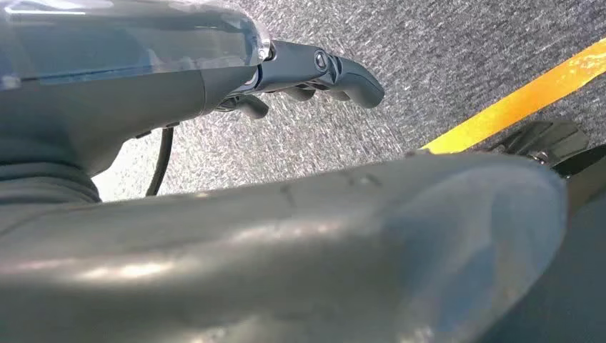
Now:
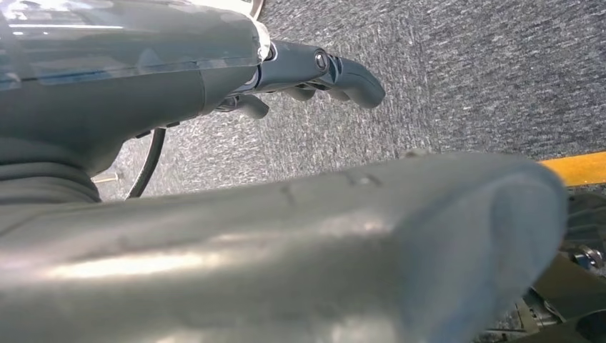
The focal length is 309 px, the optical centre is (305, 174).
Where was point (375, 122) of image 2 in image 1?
[338, 128]
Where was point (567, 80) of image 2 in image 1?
[474, 36]
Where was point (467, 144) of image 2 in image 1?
[419, 118]
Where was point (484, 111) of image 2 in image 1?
[422, 85]
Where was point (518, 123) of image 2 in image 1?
[452, 85]
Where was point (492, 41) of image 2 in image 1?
[405, 26]
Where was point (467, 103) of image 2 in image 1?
[405, 84]
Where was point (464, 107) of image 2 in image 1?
[404, 88]
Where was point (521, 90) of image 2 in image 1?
[443, 57]
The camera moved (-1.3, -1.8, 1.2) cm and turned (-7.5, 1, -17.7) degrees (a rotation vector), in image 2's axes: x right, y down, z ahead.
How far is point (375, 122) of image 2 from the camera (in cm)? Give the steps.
In image 1: (338, 128)
Lens distortion: small
With the camera's turn undone = (338, 128) rotated by (7.5, -1, 17.7) degrees = (352, 98)
Parallax in y = 98 - 122 = -24 px
Pixels from centre = 98 - 174 = -76 px
Depth = (focal length × move down - pixels from centre × move ahead) / parallax = (309 × (-1.8) - (-76) × 1.2) / (-24) = (-556.2 - (-91.2)) / (-24) = -465 / (-24) = 19.4 cm
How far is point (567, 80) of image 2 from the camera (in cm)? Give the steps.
In image 1: (474, 36)
Lens distortion: small
With the camera's turn undone = (474, 36) rotated by (7.5, -1, 17.7) degrees = (518, 49)
Parallax in x = 518 - 567 = -49 px
Pixels from centre = 518 - 305 = 213 px
Depth = (focal length × move right - pixels from centre × move ahead) / parallax = (309 × (-1.3) - 213 × 1.2) / (-49) = (-401.7 - 255.6) / (-49) = -657.3 / (-49) = 13.4 cm
